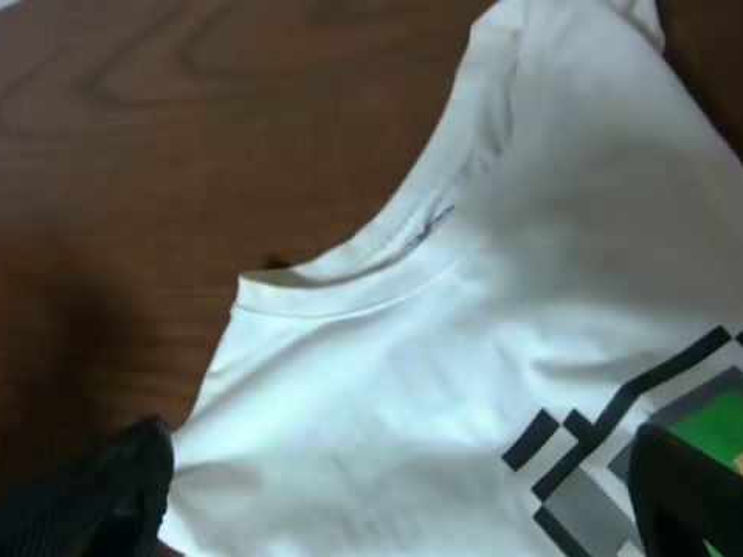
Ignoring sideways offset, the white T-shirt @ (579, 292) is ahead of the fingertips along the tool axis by 4.4 inches.
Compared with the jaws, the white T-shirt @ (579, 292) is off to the right.
